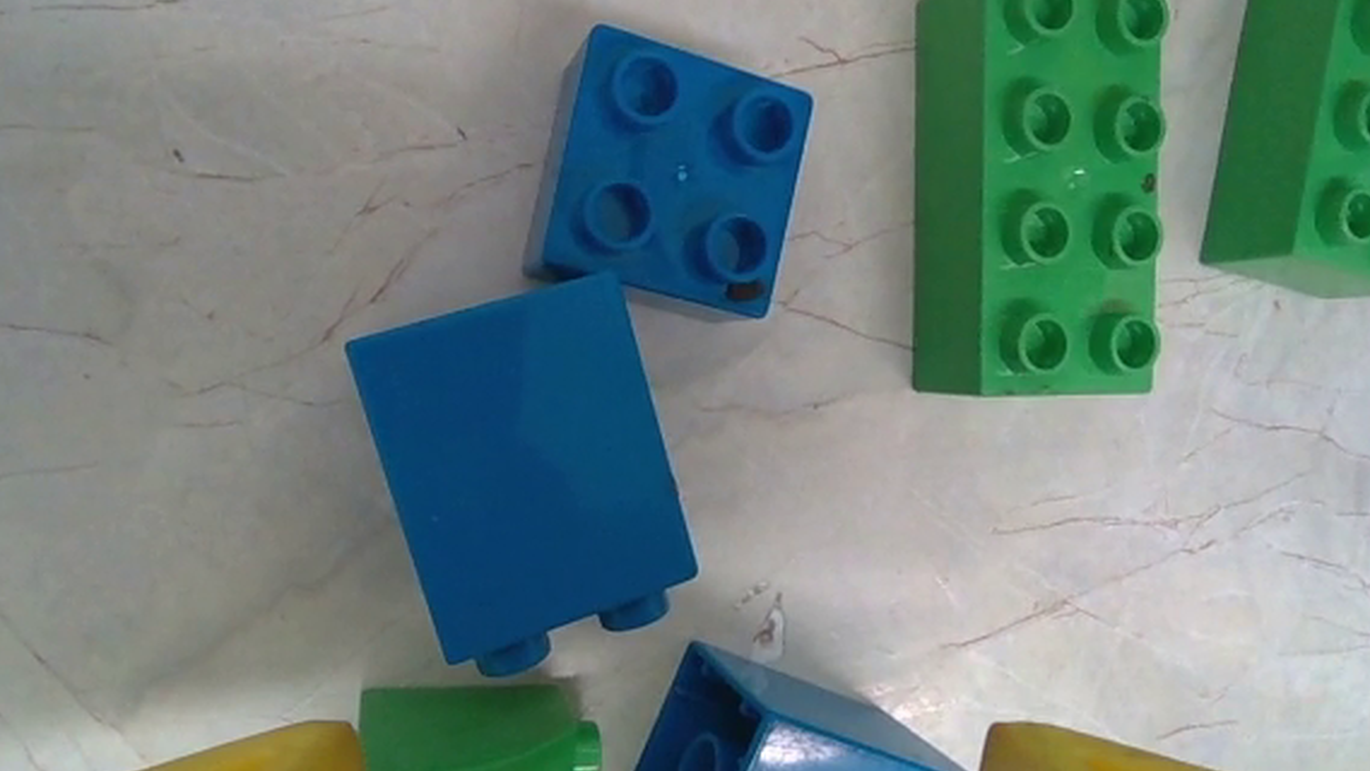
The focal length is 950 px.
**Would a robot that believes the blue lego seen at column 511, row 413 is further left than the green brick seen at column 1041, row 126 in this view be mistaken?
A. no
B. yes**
A

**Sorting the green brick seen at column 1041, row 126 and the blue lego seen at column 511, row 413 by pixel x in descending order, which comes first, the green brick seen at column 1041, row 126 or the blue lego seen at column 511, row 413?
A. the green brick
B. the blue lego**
A

